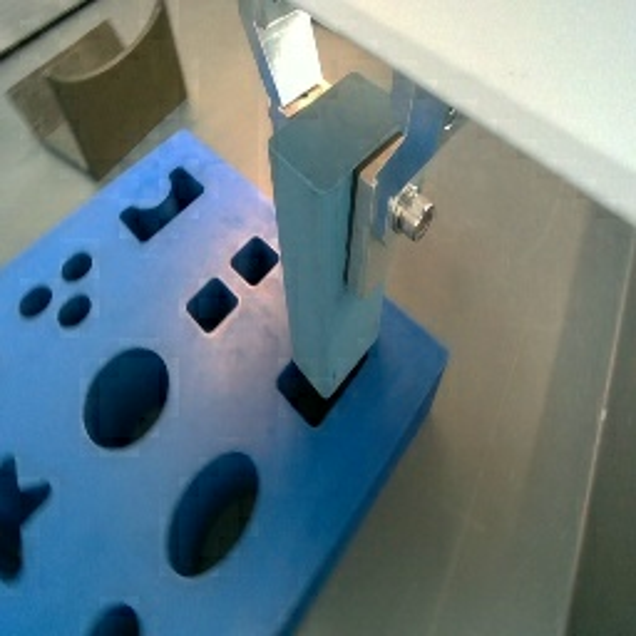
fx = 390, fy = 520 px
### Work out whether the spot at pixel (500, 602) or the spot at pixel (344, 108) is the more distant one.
The spot at pixel (500, 602)

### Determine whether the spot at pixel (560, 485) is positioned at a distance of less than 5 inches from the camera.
Nope

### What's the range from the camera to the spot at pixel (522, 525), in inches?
~8.2 inches

